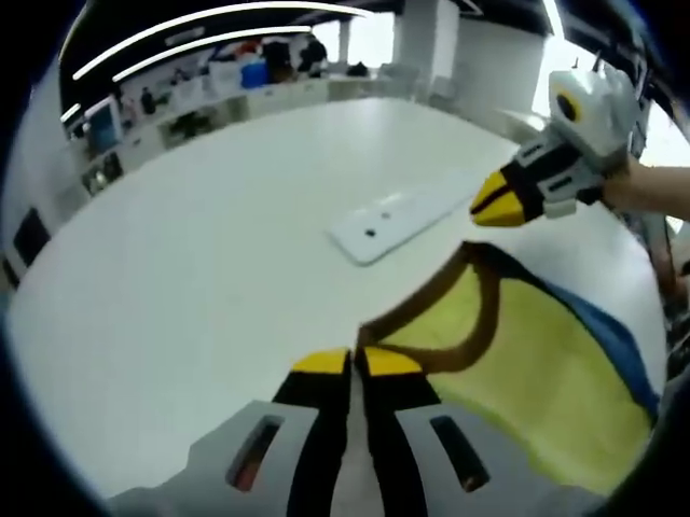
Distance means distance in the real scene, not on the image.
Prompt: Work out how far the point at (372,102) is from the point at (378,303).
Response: 79.8 cm

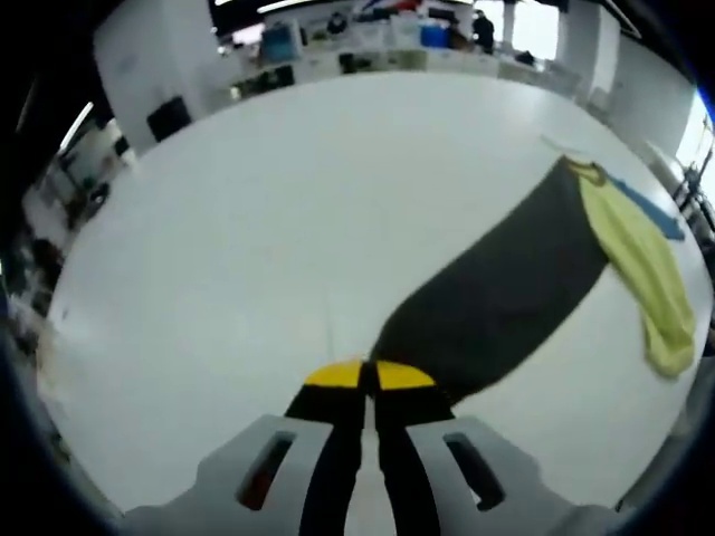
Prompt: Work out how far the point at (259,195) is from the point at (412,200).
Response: 19.5 cm

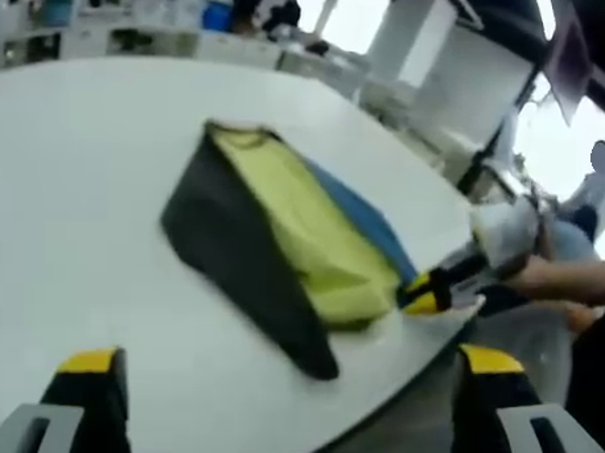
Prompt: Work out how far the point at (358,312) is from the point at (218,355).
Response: 14.8 cm

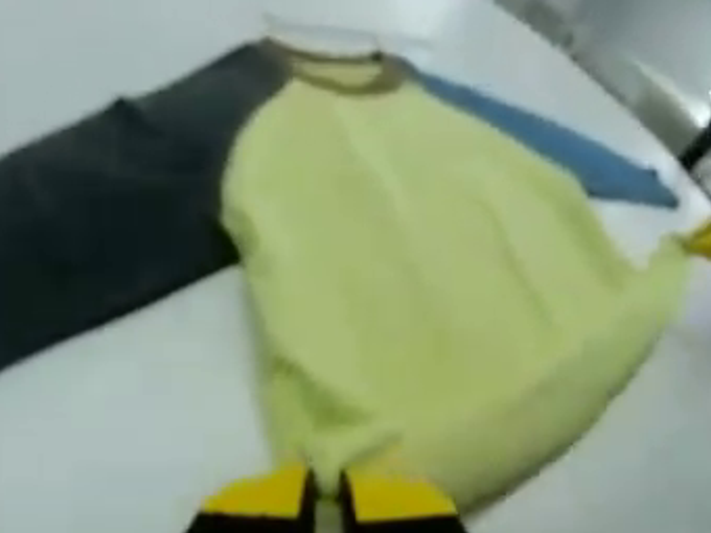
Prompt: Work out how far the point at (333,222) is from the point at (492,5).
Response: 96.0 cm

